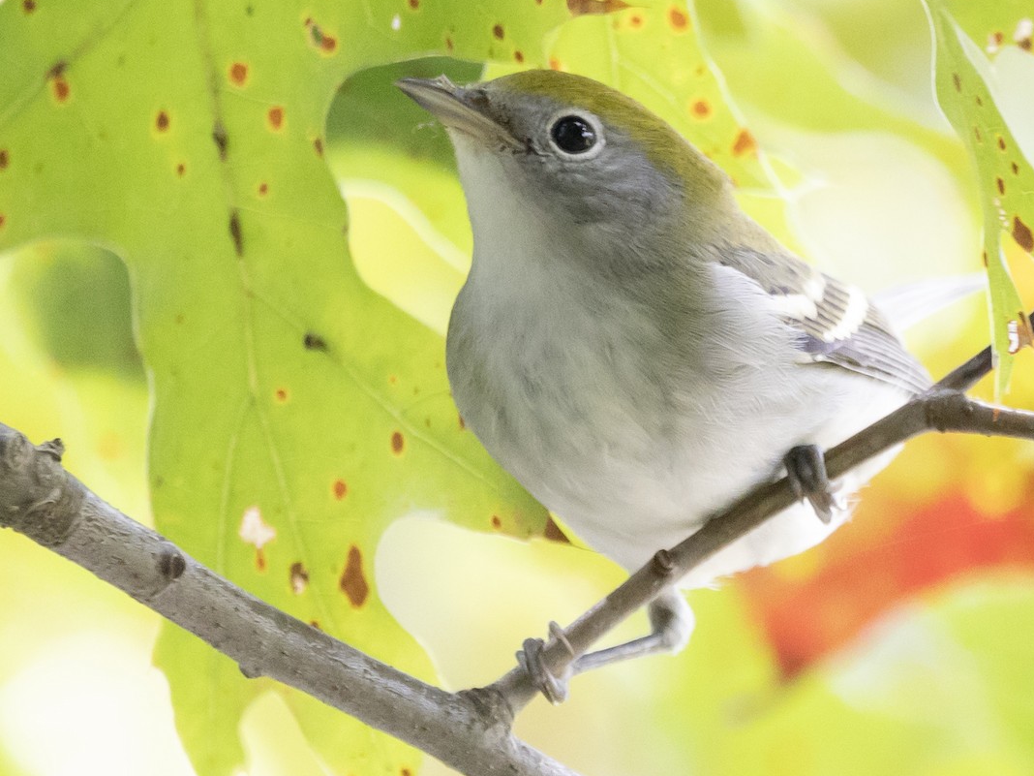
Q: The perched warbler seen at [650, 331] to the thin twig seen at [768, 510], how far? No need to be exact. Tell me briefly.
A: Straight line: 1 in.
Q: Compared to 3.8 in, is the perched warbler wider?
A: No
